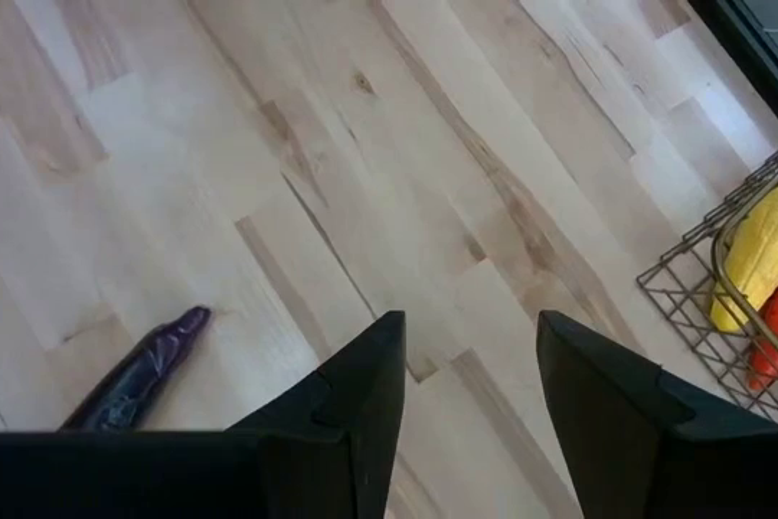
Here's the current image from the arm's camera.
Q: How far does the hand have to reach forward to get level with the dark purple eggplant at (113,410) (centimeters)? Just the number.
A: 11.0
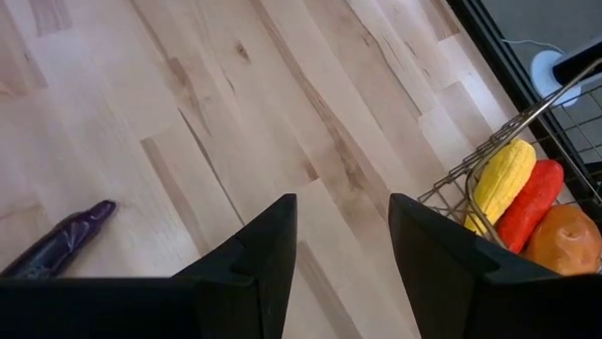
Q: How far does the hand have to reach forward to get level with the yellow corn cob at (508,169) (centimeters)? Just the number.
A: 21.8
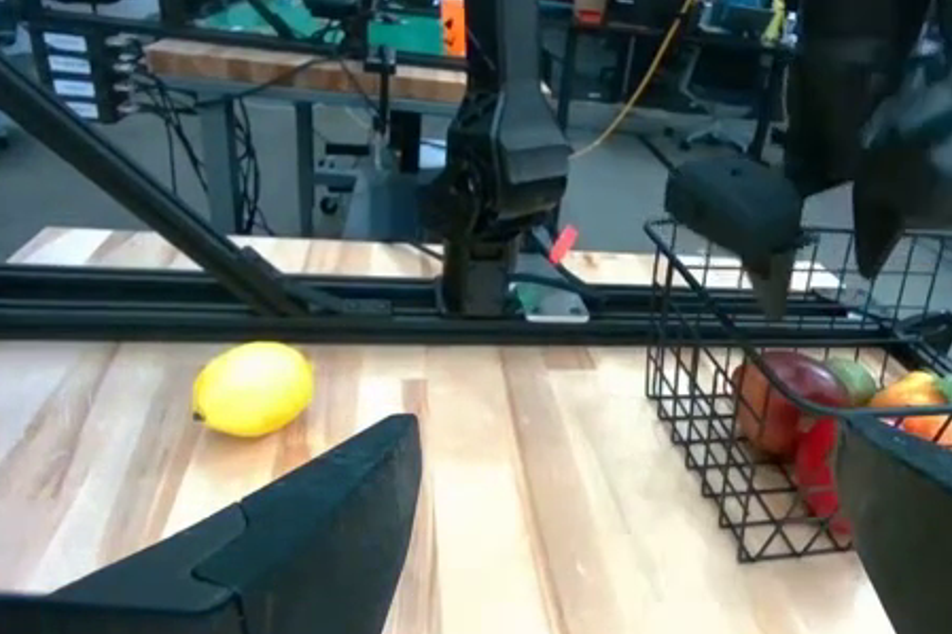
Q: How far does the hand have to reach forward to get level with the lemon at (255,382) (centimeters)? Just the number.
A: 25.2
